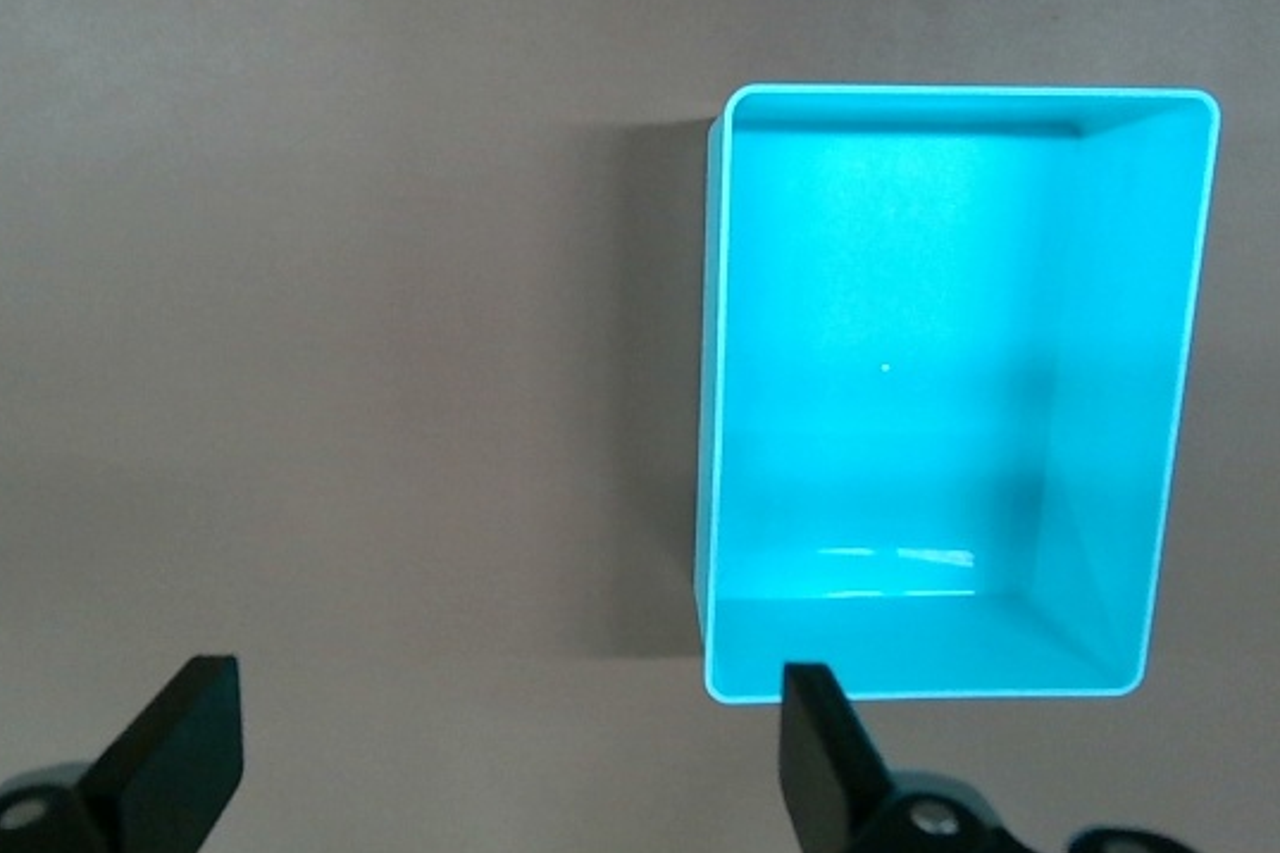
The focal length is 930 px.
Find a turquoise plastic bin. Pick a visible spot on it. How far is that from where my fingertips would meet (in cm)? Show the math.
Where the fingertips would meet: pixel (519, 682), depth ≈ 16.4 cm
Turquoise plastic bin: pixel (952, 272), depth ≈ 54.9 cm
Forward = object depth - fingertip depth = 54.9 - 16.4 = 38.5 cm
Right of the fingertips ≈ 23.3 cm
Down from the fingertips ≈ -10.4 cm
Straight-line distance = sqrt(forward^2 + right^2 + down^2) = sqrt(38.5^2 + 23.3^2 + (-10.4)^2) = 46.2 cm
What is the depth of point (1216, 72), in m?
0.529
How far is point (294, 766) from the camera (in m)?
0.599
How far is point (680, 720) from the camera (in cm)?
60.0
